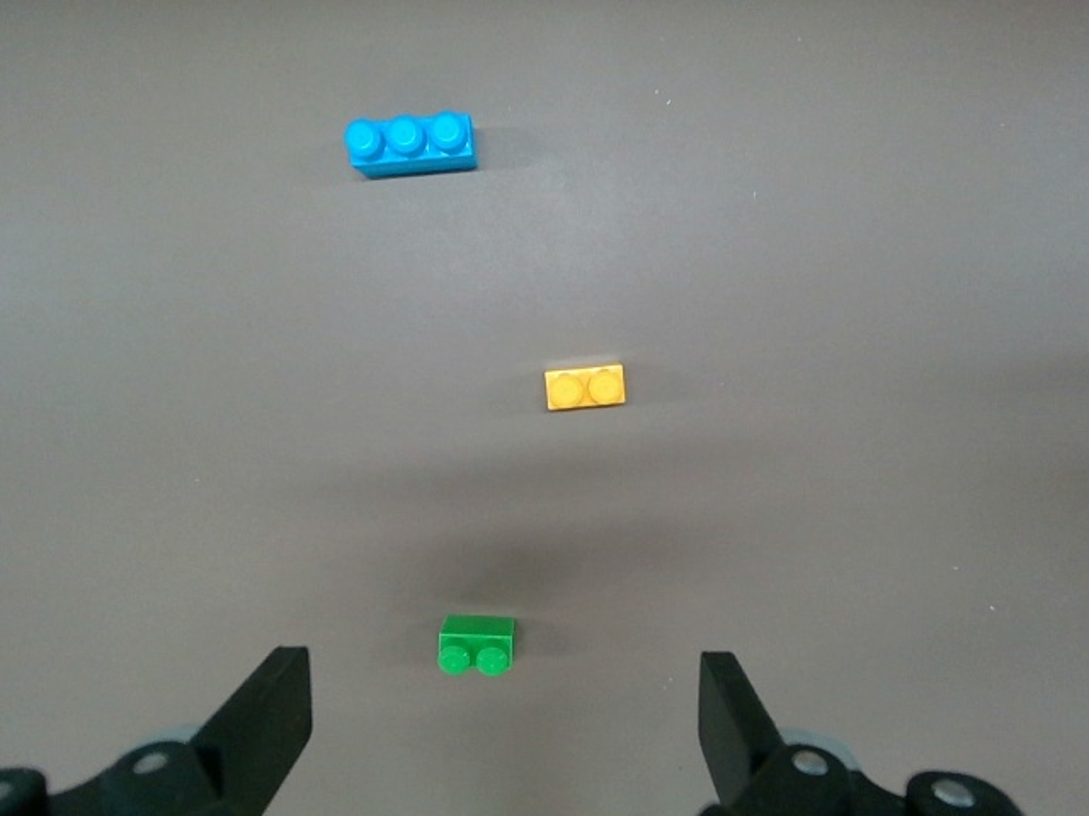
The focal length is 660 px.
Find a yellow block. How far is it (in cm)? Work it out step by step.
Position in the image: (587, 390)
Edges: (544, 391), (624, 383)
Size in the image = √((624 − 544)² + (391 − 383)²) = 80 px
True size ≈ 6.4 cm
Depth = focal length × true size / size in the image = 660 × 6.4 / 80 = 52.8 cm
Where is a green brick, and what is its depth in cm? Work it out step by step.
Position in the image: (475, 645)
Edges: (437, 643), (514, 646)
Size in the image = √((514 − 437)² + (646 − 643)²) = 77 px
True size ≈ 6.5 cm
Depth = focal length × true size / size in the image = 660 × 6.5 / 77 = 55.7 cm
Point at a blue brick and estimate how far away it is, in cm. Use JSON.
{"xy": [410, 141], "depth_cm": 48.5}
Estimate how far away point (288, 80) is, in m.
0.528
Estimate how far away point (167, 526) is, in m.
0.583
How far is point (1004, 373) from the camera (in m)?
0.565
